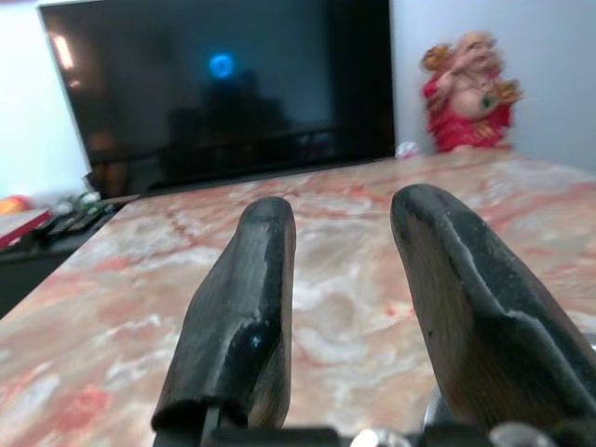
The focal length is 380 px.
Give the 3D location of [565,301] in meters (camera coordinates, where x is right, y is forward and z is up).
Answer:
(0.231, 0.327, -0.070)

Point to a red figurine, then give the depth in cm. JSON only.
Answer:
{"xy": [466, 93], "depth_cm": 127.3}

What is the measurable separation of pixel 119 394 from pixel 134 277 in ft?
0.727

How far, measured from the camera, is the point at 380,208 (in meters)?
0.616

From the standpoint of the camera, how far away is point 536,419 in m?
0.060

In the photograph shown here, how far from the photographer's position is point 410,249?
0.093 metres

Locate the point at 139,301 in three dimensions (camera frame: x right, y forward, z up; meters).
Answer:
(-0.186, 0.438, -0.094)

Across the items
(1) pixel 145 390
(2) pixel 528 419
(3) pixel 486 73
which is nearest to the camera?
(2) pixel 528 419

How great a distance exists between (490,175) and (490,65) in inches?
29.72

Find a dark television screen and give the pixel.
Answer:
(223, 88)

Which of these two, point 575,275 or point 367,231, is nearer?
point 575,275

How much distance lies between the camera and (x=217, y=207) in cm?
75.9

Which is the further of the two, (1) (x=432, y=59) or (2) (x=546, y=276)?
(1) (x=432, y=59)

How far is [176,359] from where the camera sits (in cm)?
7.0

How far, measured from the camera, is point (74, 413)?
0.287 metres

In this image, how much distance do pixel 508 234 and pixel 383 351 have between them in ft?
0.874

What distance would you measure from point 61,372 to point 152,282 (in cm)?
15.6

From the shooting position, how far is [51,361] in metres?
0.352

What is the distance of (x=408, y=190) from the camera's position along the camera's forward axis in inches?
3.91
